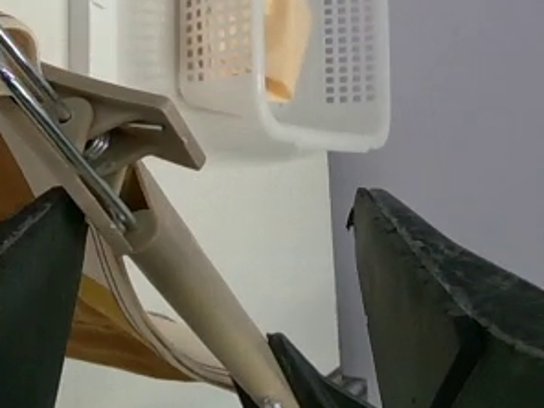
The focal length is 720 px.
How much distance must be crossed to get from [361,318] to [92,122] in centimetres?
79.1

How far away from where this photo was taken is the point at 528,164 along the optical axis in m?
0.791

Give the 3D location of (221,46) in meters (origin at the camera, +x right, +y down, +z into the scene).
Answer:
(-0.039, -0.122, 0.548)

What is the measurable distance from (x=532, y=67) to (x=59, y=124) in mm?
718

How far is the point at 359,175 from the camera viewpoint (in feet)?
2.930

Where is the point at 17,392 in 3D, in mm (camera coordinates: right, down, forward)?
(-37, 27, 105)

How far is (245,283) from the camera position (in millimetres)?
692

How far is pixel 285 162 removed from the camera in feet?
2.503

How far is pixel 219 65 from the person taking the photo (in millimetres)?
552

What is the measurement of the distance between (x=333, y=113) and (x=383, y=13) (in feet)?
0.377

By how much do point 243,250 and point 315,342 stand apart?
18.7 cm

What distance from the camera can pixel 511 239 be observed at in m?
0.811

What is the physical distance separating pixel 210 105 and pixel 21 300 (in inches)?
19.25

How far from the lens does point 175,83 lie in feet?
1.944

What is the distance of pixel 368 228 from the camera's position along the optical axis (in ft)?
0.426

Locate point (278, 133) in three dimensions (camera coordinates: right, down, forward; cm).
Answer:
(0.5, -5.5, 54.9)

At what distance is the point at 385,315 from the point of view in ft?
0.383
